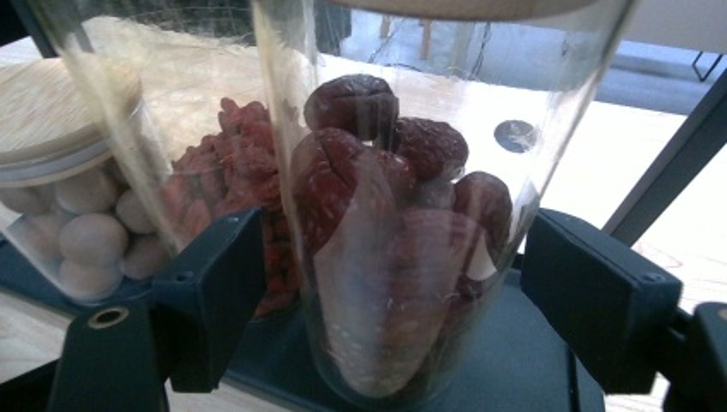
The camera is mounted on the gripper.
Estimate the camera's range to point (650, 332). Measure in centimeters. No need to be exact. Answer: Approximately 7 centimeters.
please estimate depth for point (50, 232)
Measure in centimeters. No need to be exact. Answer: Approximately 13 centimeters.
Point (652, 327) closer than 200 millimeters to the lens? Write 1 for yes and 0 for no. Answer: 1
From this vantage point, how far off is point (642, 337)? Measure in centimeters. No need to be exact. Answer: Approximately 7 centimeters.
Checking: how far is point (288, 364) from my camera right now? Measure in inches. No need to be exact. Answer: Approximately 5 inches.
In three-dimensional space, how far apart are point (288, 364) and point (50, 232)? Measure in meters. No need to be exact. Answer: Approximately 0.10 meters.
